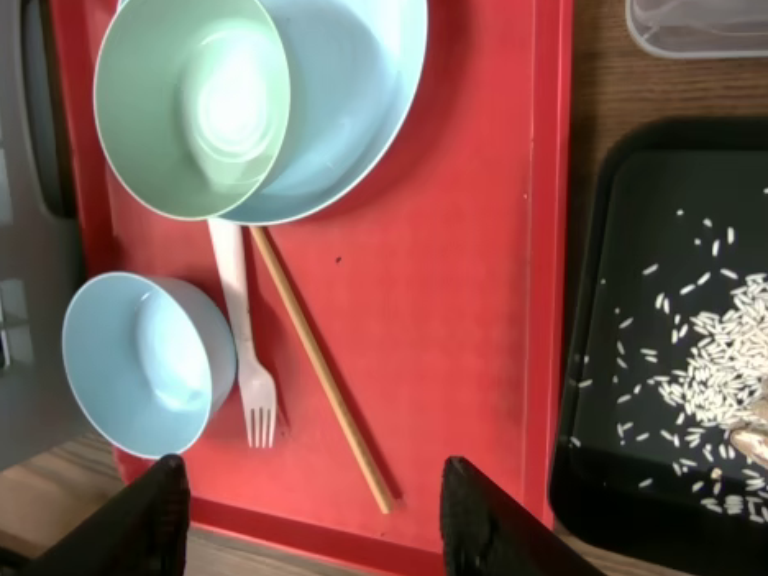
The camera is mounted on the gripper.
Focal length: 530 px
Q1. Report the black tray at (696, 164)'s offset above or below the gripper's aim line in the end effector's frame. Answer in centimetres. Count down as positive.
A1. -2.4

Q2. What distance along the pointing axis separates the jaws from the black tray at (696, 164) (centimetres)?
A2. 15.7

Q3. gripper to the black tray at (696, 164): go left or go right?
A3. right

